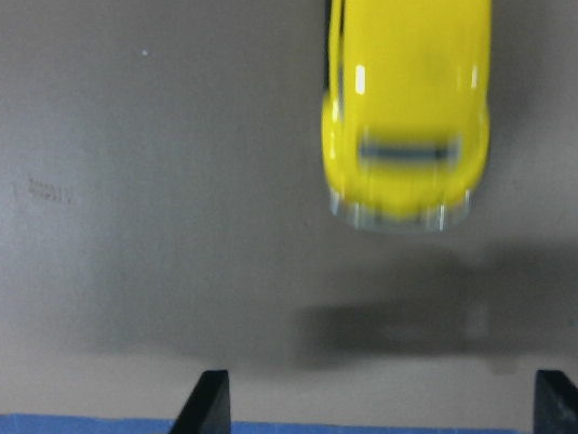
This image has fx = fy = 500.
how far is the hand from the yellow beetle car at the finger tips
No need to be exact. Use a full sentence.
=> The yellow beetle car is located 10 cm from the end effector's fingertips.
